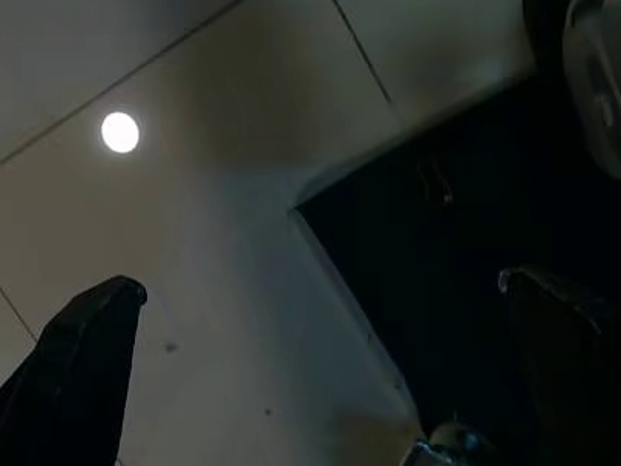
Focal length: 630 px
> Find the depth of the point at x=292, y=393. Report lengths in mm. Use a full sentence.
Looking through the camera, the point at x=292, y=393 is about 779 millimeters away.
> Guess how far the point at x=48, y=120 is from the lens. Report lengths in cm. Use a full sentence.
From where the picture was taken, the point at x=48, y=120 is about 68.4 centimeters away.
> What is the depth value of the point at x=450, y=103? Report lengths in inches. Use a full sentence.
The distance from the camera to the point at x=450, y=103 is 24.1 inches.
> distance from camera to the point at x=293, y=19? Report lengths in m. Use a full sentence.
The point at x=293, y=19 sits 0.612 meters from the camera.
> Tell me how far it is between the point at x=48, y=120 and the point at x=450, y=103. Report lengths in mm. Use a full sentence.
The estimated distance from the point at x=450, y=103 to the point at x=48, y=120 is 439 millimeters.
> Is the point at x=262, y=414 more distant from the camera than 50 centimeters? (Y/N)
Y
